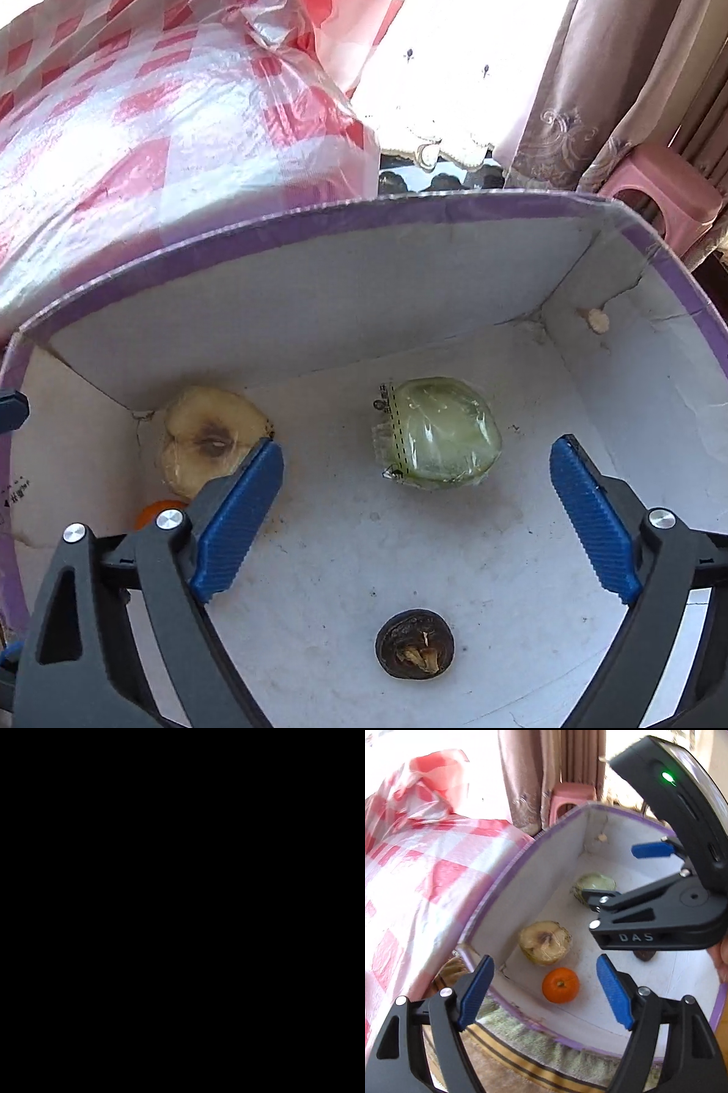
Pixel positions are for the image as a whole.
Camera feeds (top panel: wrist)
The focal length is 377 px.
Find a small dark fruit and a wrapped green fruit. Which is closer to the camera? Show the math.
Small dark fruit: at (414, 645), depth: about 13.9 cm
Wrapped green fruit: at (440, 433), depth: about 17.5 cm
Comparison: 13.9 < 17.5
Answer: small dark fruit
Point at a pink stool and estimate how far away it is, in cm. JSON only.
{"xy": [660, 188], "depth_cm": 72.5}
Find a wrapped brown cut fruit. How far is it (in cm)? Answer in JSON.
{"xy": [208, 439], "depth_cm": 16.2}
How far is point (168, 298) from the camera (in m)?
0.13
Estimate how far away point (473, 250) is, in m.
0.18
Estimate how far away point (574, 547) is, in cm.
19.0
